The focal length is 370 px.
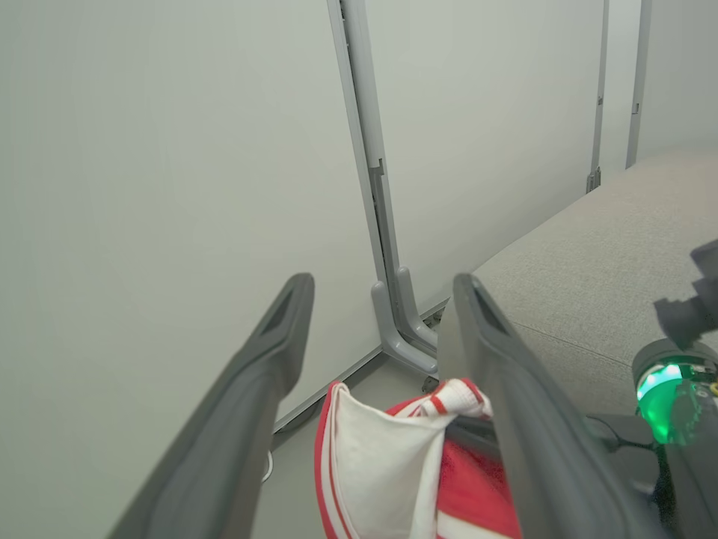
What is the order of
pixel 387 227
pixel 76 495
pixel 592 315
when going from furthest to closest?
pixel 387 227 > pixel 76 495 > pixel 592 315

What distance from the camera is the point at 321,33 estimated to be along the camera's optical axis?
23.57 inches

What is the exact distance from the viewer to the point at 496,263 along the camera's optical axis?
600mm

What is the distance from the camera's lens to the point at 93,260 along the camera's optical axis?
1.659 ft

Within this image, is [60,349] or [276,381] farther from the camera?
[60,349]

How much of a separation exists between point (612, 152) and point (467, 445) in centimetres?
159.5

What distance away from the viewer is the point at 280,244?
26.13 inches

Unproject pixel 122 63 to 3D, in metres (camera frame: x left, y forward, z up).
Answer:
(0.295, 0.463, 0.257)

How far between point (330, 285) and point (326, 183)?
0.206 m

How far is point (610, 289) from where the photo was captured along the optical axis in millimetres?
441

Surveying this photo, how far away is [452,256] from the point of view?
3.219 feet

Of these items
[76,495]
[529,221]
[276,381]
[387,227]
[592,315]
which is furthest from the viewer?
[529,221]

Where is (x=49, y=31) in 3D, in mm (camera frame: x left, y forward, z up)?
(350, 414, 268)

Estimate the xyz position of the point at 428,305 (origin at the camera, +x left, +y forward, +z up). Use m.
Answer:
(-0.191, 0.976, -0.098)

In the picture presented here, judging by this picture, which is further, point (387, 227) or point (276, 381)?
point (387, 227)

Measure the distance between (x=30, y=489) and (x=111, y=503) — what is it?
0.389ft

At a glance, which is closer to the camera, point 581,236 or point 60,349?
point 60,349

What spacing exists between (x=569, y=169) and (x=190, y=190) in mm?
1298

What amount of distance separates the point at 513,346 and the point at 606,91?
1.645 metres

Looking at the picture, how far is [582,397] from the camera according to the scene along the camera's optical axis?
0.393 meters

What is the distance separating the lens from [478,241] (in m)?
1.036

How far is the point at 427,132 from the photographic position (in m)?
0.802

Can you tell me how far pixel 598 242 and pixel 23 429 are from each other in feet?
2.836
